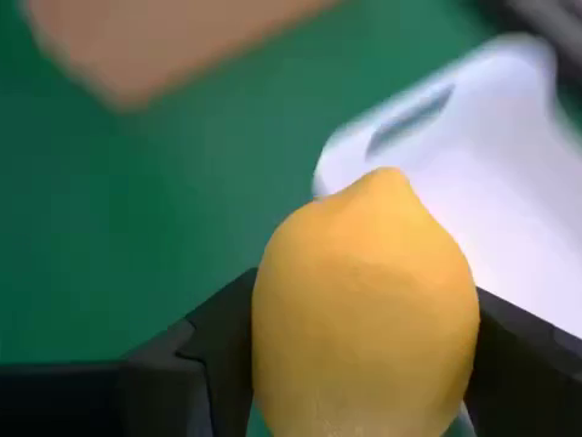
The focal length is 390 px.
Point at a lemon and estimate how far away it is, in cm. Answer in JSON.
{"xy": [365, 318], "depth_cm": 6.9}
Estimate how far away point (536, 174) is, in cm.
22.6
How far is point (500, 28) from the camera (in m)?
0.306
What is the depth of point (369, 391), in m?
0.070
